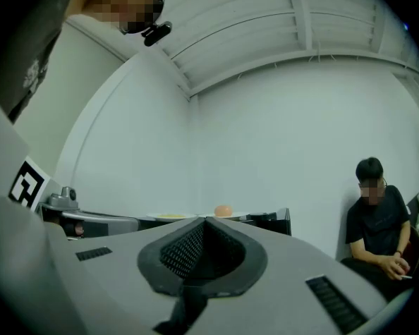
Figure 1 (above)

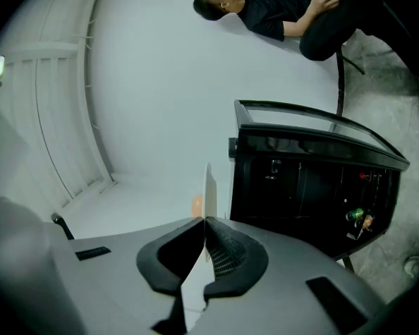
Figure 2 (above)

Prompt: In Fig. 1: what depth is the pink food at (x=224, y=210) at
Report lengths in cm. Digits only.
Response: 31

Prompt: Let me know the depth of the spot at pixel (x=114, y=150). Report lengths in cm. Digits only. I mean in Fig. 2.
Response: 111

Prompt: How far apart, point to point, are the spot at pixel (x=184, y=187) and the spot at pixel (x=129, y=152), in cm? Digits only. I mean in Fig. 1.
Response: 62

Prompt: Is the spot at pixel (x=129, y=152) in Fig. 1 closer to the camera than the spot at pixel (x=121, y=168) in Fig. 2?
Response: yes

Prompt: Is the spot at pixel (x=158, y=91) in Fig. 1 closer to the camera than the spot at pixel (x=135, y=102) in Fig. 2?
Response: no

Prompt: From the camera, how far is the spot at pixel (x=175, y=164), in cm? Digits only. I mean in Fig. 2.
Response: 104

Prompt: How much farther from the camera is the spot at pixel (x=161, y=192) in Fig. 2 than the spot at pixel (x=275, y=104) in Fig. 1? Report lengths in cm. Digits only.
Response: 25

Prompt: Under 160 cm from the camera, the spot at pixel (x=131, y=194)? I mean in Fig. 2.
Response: yes

